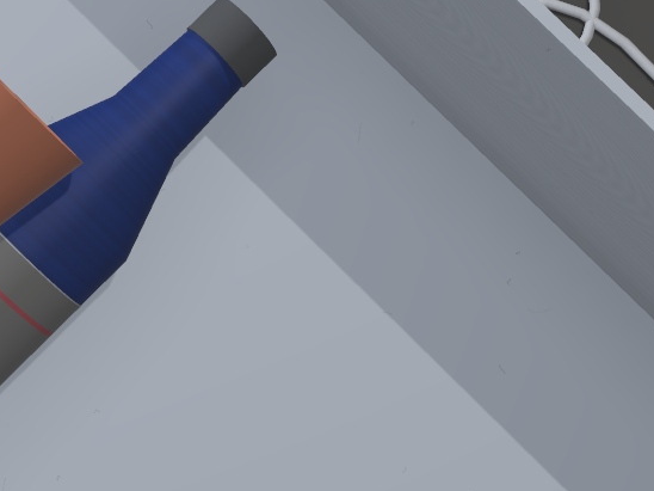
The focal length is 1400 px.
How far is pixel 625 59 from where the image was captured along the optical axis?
0.556 metres

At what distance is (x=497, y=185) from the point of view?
1.792ft

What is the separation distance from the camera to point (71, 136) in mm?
494

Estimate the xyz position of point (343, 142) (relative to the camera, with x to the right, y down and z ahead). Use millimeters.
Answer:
(6, -40, 547)

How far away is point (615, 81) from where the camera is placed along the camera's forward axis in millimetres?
381

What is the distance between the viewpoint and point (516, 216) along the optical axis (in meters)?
0.545

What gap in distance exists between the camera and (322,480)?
1.744 feet

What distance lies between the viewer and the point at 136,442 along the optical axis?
1.747 feet

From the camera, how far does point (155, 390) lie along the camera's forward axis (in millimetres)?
535

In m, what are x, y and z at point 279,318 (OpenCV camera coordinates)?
(-0.018, 0.028, 0.539)

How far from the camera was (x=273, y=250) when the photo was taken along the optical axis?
0.542 m

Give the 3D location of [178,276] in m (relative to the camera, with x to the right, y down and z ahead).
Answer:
(-0.057, 0.012, 0.540)

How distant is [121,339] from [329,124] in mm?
116
